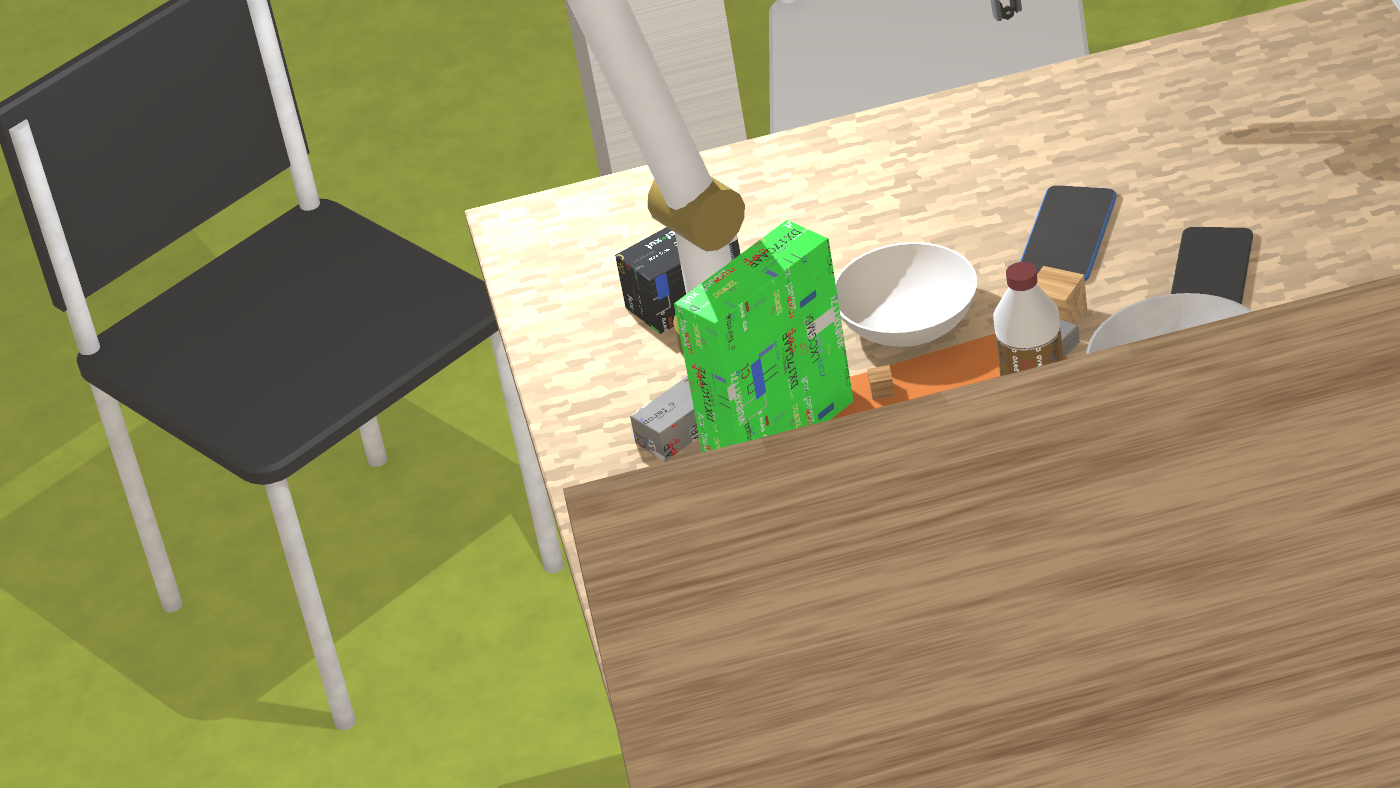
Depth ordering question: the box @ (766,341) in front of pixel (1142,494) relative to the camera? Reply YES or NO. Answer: NO
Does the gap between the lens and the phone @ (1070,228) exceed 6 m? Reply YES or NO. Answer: NO
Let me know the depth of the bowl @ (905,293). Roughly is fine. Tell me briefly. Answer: Relative to the camera, the bowl @ (905,293) sits at a depth of 3.8 m.
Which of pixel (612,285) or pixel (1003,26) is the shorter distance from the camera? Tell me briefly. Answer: Between pixel (612,285) and pixel (1003,26), the lens is nearest to pixel (612,285).
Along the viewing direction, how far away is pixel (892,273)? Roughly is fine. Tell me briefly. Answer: Looking through the camera, pixel (892,273) is about 3.8 m away.
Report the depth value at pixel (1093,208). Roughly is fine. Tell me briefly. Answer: Looking through the camera, pixel (1093,208) is about 3.8 m away.
